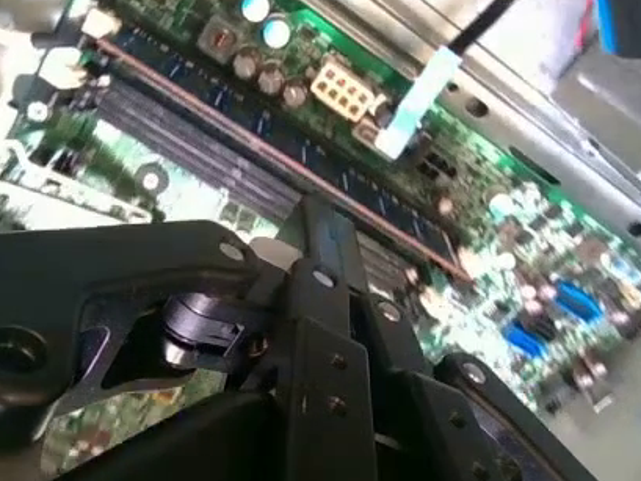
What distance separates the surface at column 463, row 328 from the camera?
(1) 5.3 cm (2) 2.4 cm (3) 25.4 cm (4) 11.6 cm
3
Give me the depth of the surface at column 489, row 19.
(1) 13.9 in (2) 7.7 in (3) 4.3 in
2
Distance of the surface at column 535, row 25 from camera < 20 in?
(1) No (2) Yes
2
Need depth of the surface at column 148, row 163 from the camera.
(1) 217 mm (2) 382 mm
1
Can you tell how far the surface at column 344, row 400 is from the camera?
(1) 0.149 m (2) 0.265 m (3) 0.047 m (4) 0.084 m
4
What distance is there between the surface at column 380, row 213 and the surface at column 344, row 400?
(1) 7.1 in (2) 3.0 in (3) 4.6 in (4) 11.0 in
3
